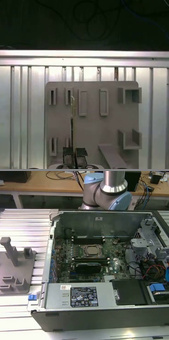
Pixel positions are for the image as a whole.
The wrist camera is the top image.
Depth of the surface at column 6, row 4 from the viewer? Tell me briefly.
About 120.6cm from the camera.
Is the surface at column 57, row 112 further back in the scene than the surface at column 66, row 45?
no
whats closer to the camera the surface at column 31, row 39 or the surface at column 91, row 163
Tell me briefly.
The surface at column 91, row 163 is closest.
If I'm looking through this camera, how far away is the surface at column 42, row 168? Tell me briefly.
About 40.5cm from the camera.
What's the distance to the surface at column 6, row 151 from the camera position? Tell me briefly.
About 39.9cm.
